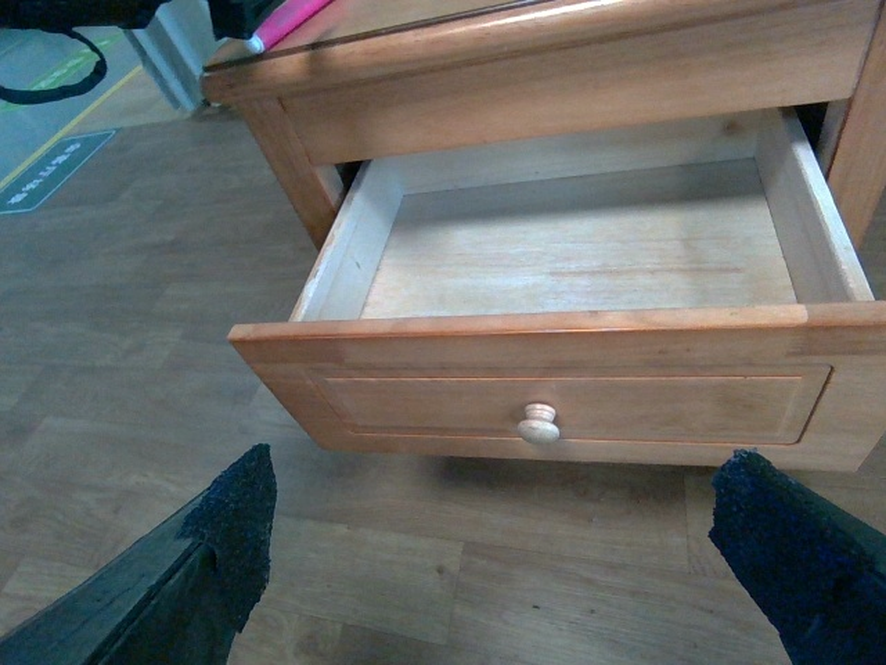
Between saying the drawer at pixel column 654, row 283 is on the photo's right and saying it is on the photo's left, which is accurate, the first or the second? The first
Which side of the frame, left or right, holds the drawer at pixel column 654, row 283? Right
With the camera's leftward direction counted as positive, is the sideways correction the gripper needs to line up with the round knob positive or negative? Negative
